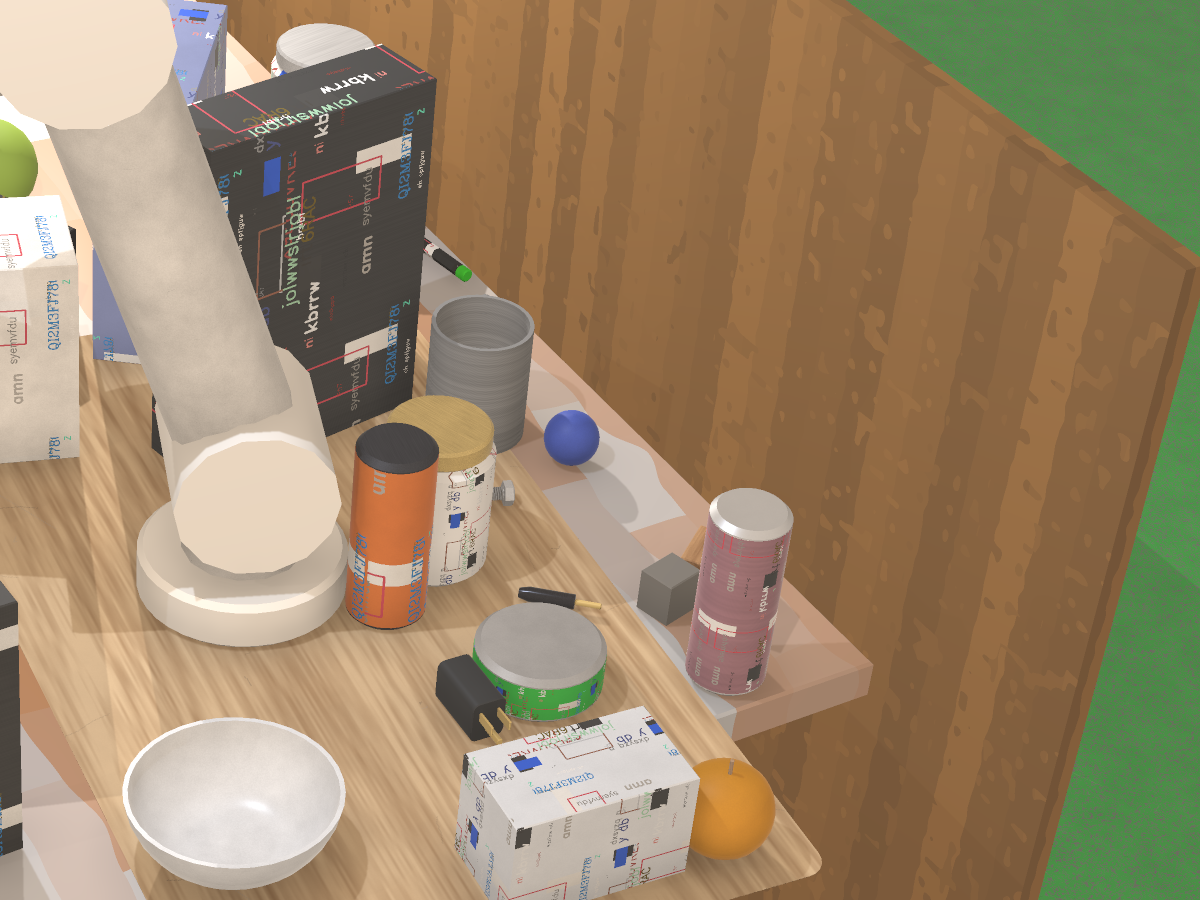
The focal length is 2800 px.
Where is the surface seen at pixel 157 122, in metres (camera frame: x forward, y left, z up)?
(1.596, 0.252, 0.187)

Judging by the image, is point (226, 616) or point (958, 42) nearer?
point (226, 616)

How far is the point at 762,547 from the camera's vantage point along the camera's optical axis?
1732mm

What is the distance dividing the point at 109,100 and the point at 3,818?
0.415m

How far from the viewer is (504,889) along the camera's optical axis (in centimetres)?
160.7

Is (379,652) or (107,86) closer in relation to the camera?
(107,86)

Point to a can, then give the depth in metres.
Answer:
[738,591], 1.752 metres

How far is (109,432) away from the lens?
6.464 feet

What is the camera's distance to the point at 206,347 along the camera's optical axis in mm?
1684

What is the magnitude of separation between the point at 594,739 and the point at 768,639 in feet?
0.624

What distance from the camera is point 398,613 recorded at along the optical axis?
5.946 feet

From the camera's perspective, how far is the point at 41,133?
230.0 centimetres

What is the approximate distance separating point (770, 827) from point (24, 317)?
0.610 metres

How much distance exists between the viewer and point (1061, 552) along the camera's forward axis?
1960mm

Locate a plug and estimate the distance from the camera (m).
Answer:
[554, 598], 1.856 m

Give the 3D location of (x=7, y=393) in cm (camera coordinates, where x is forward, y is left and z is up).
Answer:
(189.5, 40.1, 3.8)

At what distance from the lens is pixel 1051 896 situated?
9.989 ft

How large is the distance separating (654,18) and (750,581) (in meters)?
0.654

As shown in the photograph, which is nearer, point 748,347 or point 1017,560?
point 1017,560
